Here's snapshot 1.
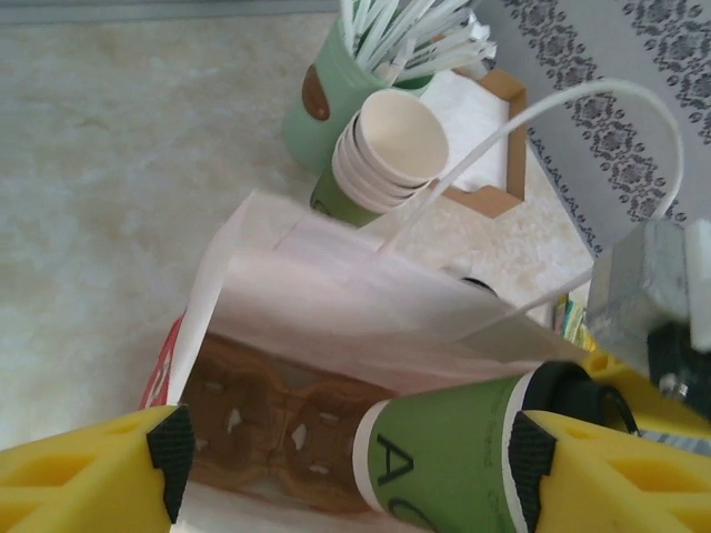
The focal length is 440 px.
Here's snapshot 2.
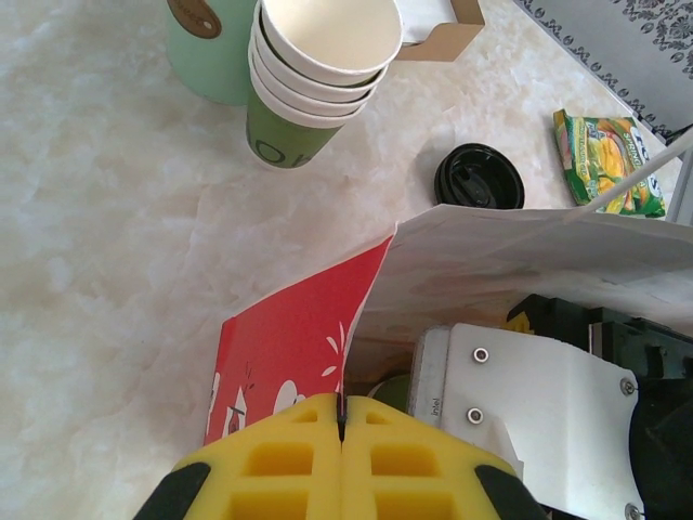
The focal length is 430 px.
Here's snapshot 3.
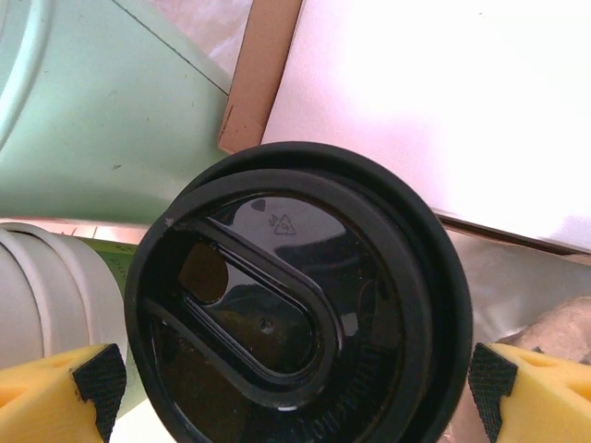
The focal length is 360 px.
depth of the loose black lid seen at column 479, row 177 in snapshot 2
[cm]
44.0 cm.
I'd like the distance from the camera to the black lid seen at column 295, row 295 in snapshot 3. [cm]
7.8 cm.
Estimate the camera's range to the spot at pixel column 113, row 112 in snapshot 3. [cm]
11.5 cm.
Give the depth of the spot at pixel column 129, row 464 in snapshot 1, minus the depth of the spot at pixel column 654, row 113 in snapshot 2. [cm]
-57.5 cm.
